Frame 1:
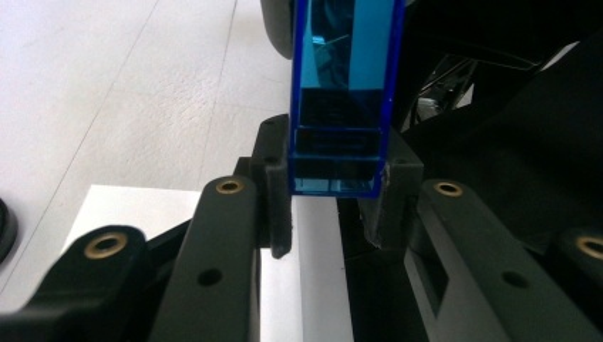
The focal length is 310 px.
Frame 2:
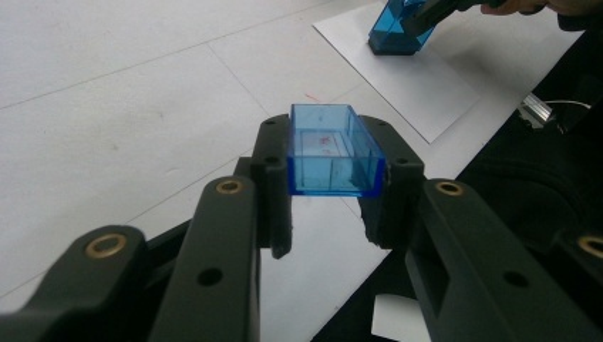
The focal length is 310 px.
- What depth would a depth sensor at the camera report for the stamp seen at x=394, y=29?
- 261 millimeters
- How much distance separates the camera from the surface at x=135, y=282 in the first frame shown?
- 56 millimeters
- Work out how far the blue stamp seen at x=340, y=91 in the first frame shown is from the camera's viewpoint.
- 85 millimeters
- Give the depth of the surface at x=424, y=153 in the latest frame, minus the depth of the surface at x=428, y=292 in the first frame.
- 171 millimeters
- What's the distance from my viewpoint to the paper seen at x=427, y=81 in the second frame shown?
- 288 millimeters
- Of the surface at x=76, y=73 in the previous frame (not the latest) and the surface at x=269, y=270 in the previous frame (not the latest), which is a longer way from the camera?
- The surface at x=76, y=73 in the previous frame (not the latest)
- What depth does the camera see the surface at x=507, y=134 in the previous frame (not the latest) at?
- 273 millimeters
